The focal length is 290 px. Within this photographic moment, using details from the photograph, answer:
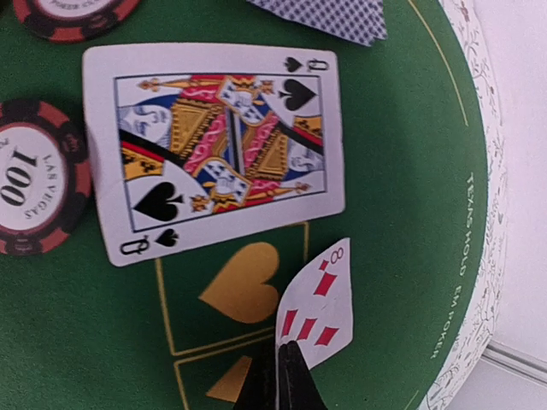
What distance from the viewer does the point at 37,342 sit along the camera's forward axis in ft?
0.202

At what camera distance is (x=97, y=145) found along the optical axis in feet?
0.214

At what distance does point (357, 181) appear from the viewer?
11.8 cm

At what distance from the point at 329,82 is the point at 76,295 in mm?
111

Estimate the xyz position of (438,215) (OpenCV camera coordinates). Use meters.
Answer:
(0.102, 0.008, 0.162)

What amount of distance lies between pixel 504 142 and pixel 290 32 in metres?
0.278

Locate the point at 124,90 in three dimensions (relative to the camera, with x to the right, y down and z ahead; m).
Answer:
(-0.040, -0.030, 0.067)

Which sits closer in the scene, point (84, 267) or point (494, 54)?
point (84, 267)

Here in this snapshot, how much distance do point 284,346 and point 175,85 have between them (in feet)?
0.280

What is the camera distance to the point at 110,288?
74mm

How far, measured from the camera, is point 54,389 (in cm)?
6.5

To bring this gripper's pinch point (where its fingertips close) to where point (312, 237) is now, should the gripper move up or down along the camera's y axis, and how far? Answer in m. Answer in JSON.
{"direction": "up", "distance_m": 0.040}

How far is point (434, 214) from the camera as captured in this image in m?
0.159

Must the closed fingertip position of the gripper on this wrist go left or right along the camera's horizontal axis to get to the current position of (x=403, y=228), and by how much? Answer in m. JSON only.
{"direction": "right", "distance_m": 0.066}

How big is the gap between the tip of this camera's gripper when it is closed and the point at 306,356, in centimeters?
3.1

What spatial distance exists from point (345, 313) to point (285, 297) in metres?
0.041

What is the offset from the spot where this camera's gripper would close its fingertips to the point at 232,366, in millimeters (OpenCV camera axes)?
(-18, 11, 7)

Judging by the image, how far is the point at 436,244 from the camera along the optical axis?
166 mm

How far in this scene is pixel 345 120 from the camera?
0.110 meters

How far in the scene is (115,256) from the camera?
0.073 meters

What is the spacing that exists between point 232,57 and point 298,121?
3.1cm

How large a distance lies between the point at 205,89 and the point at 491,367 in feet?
2.008

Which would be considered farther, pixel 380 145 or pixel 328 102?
pixel 380 145

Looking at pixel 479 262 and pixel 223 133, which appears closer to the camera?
pixel 223 133

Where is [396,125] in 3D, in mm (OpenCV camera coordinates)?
(57, -37, 127)

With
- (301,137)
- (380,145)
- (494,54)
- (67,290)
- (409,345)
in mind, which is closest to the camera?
(67,290)

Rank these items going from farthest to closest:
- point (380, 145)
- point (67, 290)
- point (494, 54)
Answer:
point (494, 54)
point (380, 145)
point (67, 290)
